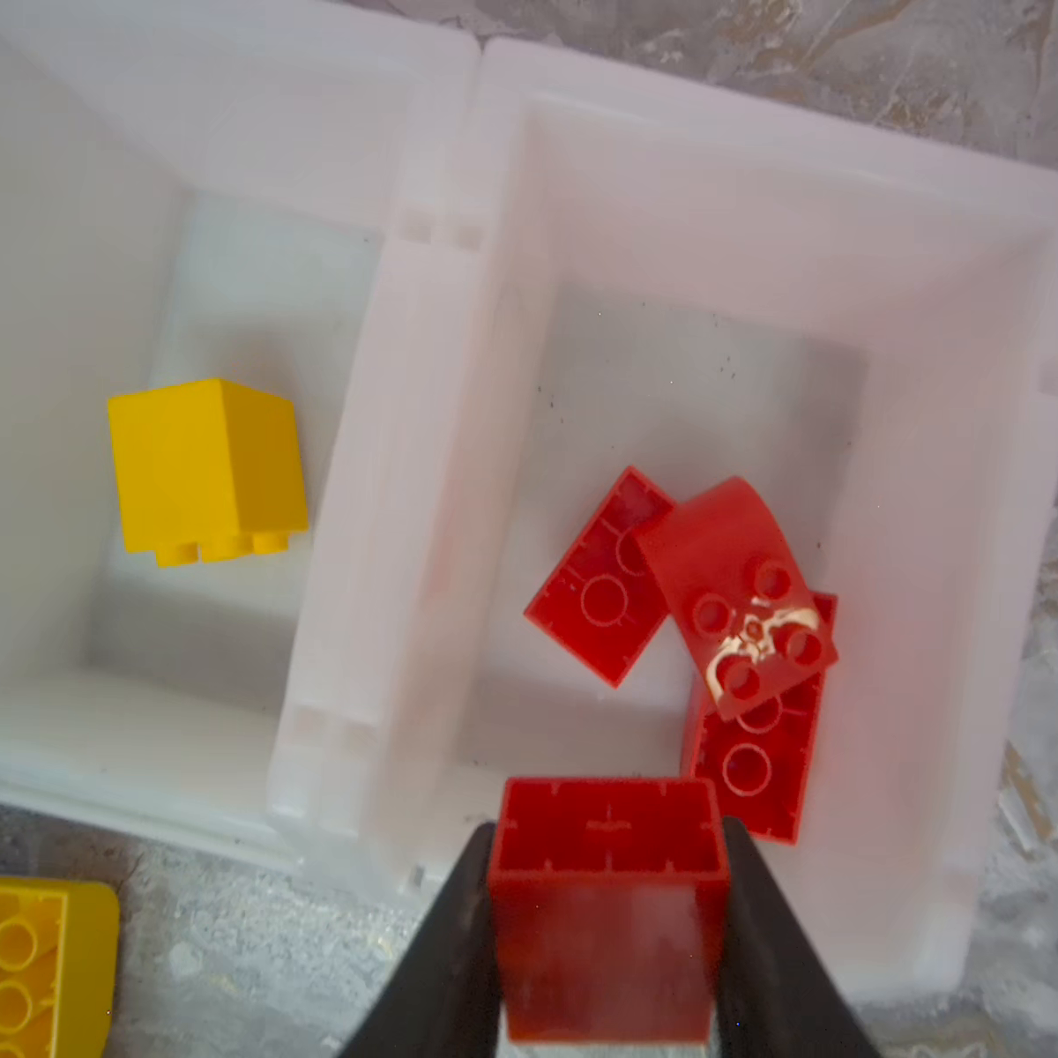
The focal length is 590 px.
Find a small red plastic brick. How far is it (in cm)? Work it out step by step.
Position in the image: (607, 875)
Edge pixels: (492, 910), (726, 910)
Size in pixels = 726 - 492 = 234 px
Actual size: about 3.1 cm
Distance from the camera = focal length * actual size / size in pixels = 590 * 3.1 / 234 = 7.8 cm
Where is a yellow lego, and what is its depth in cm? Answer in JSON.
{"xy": [201, 438], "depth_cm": 15.2}
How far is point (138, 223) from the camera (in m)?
0.172
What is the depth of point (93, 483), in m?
0.175
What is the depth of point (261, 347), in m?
0.187
